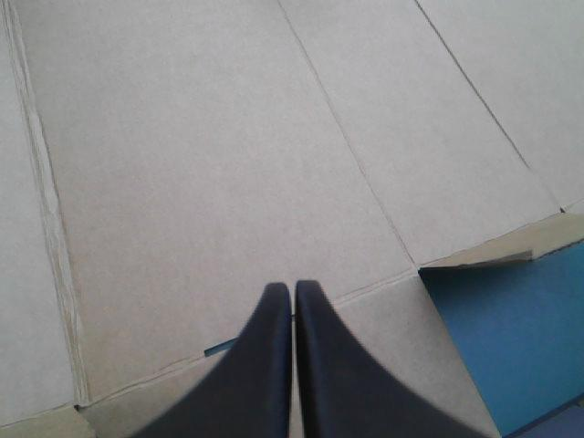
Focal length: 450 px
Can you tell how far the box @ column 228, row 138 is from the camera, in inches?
10.8 inches

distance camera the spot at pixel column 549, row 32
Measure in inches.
13.2 inches

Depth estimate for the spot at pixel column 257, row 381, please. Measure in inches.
2.9 inches

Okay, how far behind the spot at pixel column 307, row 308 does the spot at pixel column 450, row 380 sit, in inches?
5.4 inches

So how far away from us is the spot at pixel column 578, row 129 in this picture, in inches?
11.9 inches

